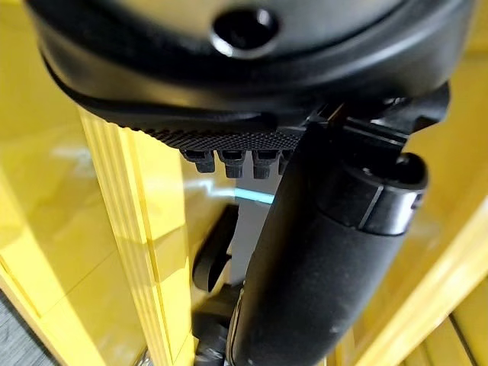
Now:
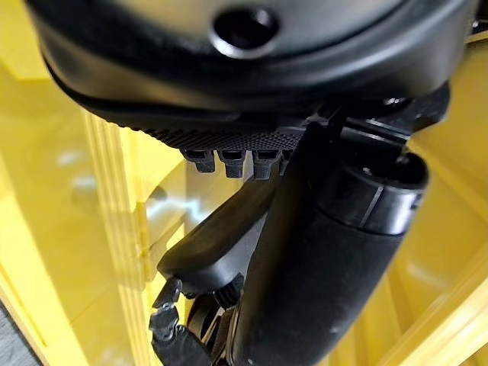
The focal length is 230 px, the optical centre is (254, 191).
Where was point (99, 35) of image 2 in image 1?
on the gripper
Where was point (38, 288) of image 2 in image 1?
[25, 254]
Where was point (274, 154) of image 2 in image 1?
on the gripper
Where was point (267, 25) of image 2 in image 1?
on the gripper
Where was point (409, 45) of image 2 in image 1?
on the gripper
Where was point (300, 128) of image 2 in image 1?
on the gripper
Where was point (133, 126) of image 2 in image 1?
on the gripper
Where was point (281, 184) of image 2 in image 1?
on the gripper
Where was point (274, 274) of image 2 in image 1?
on the gripper
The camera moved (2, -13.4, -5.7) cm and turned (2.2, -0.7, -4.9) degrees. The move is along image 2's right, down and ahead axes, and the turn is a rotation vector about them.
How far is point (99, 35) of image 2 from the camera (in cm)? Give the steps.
Match in image 1: it moves with the camera, so can't triangulate
Depth by eye ≈ 4.1 cm
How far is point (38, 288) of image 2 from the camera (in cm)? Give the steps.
Match in image 1: (25, 254)
Lens distortion: small
With the camera's turn undone = (25, 254) rotated by (-2.2, 0.7, 4.9) degrees = (23, 243)
Parallax in y = 243 - 288 = -45 px
Pixels from centre = 243 - 191 = 52 px
Depth = (focal length × move down - pixels from centre × move ahead) / parallax = (230 × (-13.4) - 52 × (-5.7)) / (-45) = (-3082 - (-296.4)) / (-45) = -2785.6 / (-45) = 61.9 cm
